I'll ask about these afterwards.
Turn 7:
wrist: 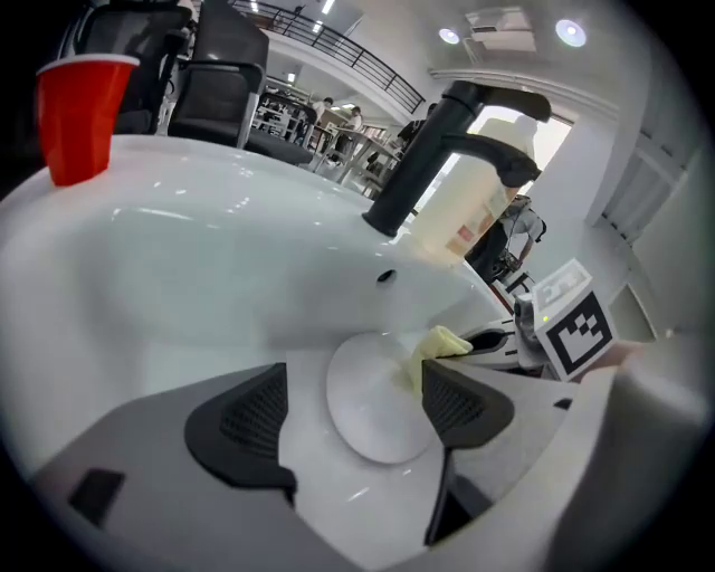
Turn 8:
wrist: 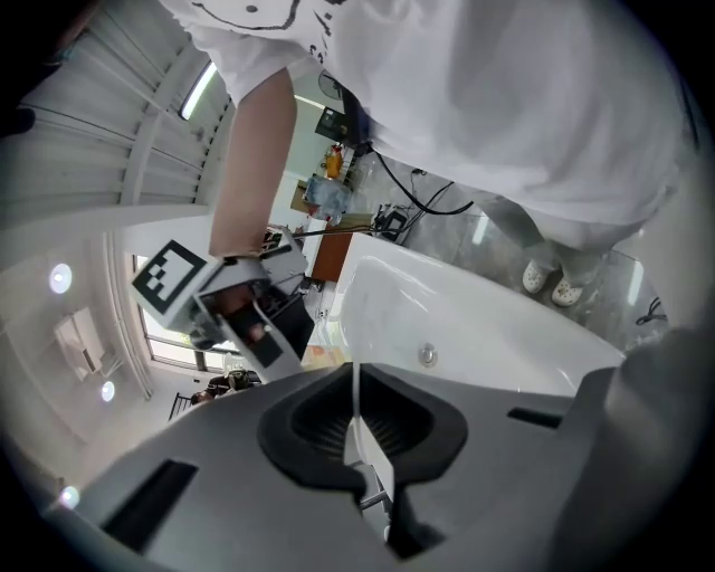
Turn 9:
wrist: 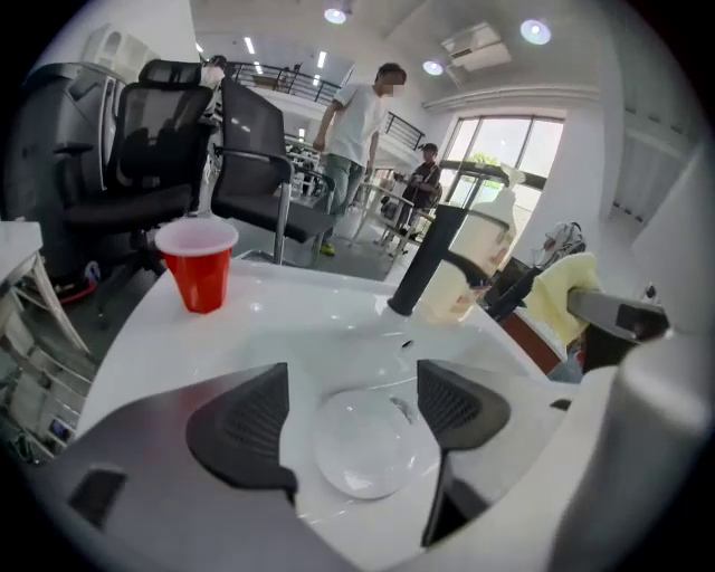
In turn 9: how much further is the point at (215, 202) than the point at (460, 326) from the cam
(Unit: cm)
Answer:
Approx. 20.0 cm.
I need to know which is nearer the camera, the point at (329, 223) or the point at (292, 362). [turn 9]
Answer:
The point at (292, 362).
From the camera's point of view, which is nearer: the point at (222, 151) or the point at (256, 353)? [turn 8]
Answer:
The point at (256, 353).
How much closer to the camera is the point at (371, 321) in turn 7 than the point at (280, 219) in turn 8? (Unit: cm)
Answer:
298.8 cm.
